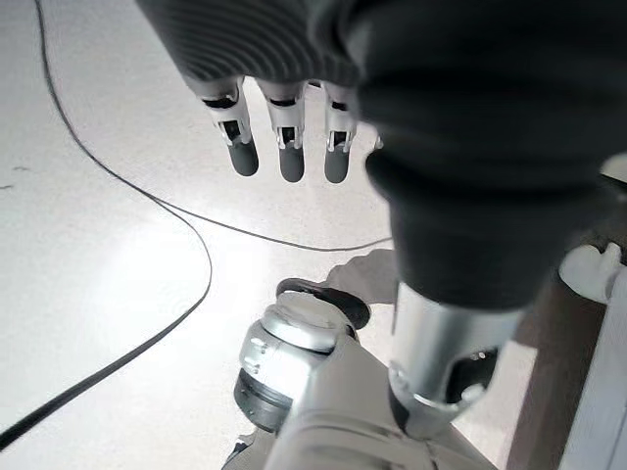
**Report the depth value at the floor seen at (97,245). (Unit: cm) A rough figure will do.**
About 61 cm.

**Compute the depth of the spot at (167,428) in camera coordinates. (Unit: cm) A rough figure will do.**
61 cm from the camera.

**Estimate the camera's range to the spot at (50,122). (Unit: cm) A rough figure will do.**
The camera is 60 cm from the spot at (50,122).

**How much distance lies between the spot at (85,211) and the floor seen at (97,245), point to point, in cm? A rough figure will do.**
Close to 7 cm.

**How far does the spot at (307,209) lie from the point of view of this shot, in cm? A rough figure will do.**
60 cm or so.

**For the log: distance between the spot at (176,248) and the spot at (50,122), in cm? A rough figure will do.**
It's about 35 cm.

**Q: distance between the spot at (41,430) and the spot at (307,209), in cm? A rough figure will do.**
Around 71 cm, point to point.

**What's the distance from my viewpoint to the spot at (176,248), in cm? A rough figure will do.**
Around 60 cm.

